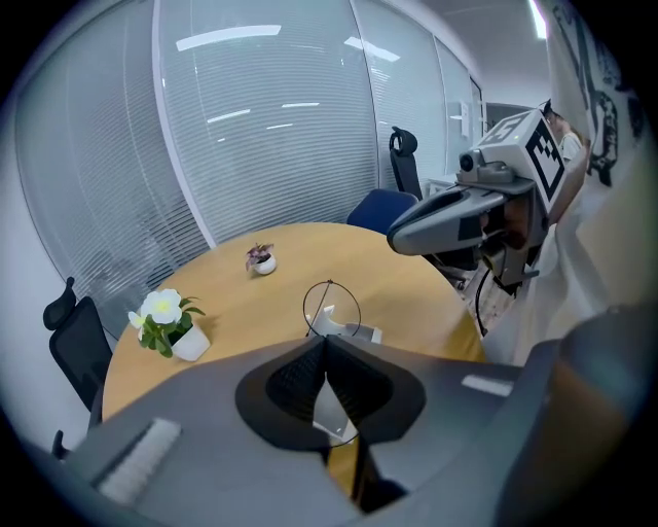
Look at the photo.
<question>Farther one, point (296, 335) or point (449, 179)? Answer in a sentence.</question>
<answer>In terms of distance to the camera, between point (296, 335) and point (449, 179) the larger belongs to point (449, 179).</answer>
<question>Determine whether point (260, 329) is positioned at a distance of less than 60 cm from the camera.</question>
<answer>yes</answer>
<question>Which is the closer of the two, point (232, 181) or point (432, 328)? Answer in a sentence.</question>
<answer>Looking at point (232, 181) and point (432, 328), what sits nearer the lens is point (432, 328).</answer>
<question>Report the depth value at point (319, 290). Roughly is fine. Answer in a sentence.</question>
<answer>The distance from the camera to point (319, 290) is 34 cm.</answer>
